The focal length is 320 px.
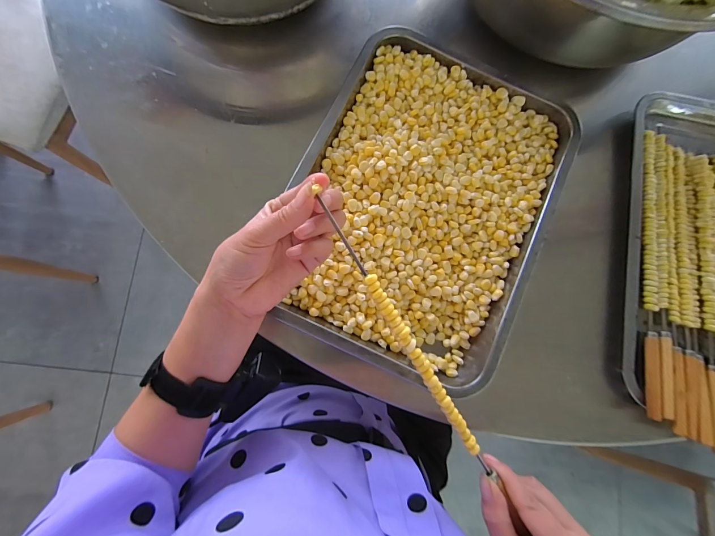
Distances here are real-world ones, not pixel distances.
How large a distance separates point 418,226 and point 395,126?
114 millimetres

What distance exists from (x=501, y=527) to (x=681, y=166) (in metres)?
0.46

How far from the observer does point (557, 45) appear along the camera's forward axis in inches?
15.41

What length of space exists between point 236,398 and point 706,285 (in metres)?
0.52

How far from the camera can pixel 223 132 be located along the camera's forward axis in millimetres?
377

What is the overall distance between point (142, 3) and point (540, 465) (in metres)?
1.41

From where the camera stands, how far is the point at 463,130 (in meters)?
0.36

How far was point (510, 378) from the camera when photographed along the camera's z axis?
356mm

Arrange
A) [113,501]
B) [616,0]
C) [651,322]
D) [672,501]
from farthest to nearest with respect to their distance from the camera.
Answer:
[672,501], [651,322], [616,0], [113,501]

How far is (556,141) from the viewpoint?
37.5cm

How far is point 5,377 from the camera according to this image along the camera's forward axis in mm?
953

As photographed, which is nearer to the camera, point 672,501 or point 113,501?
point 113,501

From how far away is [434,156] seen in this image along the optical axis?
0.34m

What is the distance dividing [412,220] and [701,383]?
13.81 inches

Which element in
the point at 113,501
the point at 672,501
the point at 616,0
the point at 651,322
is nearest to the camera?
the point at 113,501

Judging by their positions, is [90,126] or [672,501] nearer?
[90,126]

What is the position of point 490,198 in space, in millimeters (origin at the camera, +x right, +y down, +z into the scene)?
(142, -75, 343)

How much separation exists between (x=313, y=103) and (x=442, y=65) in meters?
0.16

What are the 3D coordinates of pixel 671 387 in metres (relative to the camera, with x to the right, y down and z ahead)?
(0.330, 0.126, 0.337)

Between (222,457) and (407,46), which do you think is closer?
(222,457)

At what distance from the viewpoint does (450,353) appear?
1.133 feet

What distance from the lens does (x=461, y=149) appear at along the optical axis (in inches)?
14.26

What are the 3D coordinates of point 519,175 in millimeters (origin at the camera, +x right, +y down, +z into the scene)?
(180, -102, 355)
